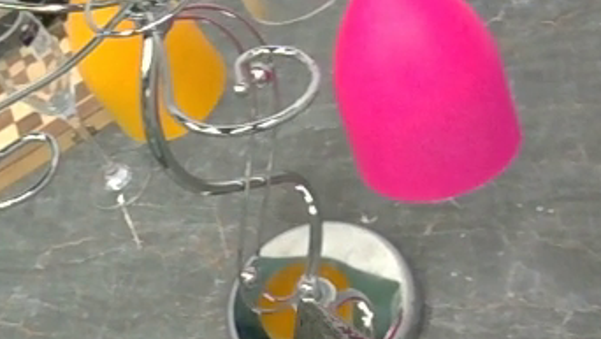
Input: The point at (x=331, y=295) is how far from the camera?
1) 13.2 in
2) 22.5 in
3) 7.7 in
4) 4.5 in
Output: 2) 22.5 in
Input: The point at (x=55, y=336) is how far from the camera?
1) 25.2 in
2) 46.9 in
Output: 1) 25.2 in
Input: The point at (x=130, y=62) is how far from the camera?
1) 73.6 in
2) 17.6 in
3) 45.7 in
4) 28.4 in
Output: 2) 17.6 in
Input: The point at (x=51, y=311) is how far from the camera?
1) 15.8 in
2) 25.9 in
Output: 2) 25.9 in
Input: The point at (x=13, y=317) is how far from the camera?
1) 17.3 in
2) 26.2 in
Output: 2) 26.2 in
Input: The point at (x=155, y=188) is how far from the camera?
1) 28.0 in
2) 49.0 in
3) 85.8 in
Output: 1) 28.0 in
